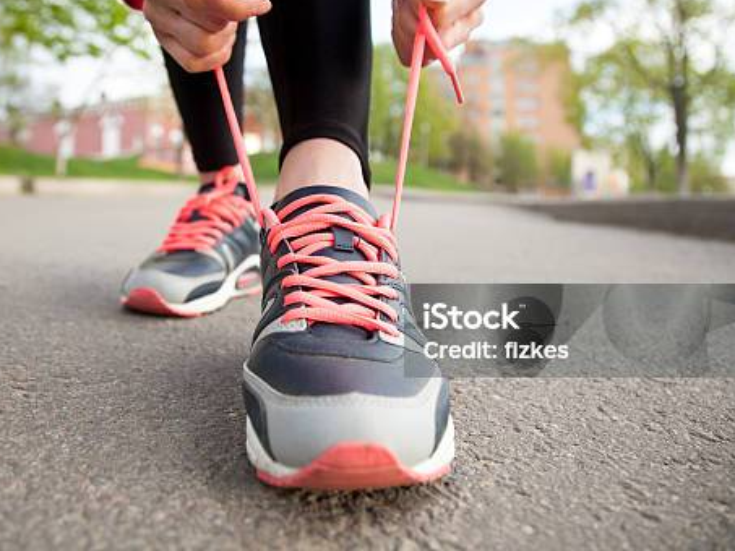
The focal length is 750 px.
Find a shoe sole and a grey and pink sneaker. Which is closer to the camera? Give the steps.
Shoe sole: at (351, 465), depth ≈ 33.0 cm
Grey and pink sneaker: at (202, 255), depth ≈ 68.0 cm
Comparison: 33.0 < 68.0
Closer to the camera: shoe sole
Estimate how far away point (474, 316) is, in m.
0.517
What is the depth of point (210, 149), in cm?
75.5
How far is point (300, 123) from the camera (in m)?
0.510
